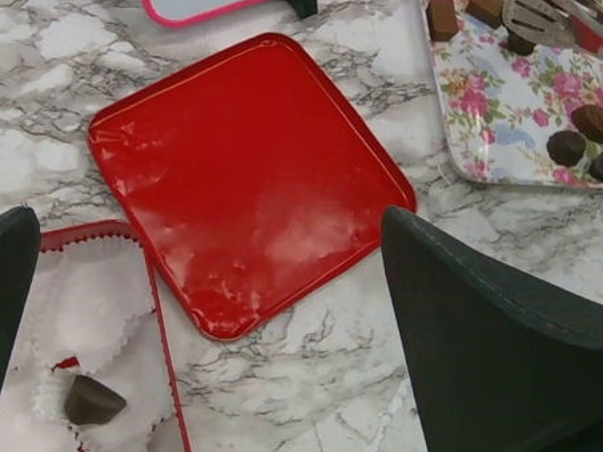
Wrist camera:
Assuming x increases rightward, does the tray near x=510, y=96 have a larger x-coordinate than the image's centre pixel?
Yes

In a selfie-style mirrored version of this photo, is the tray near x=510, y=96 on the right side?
No

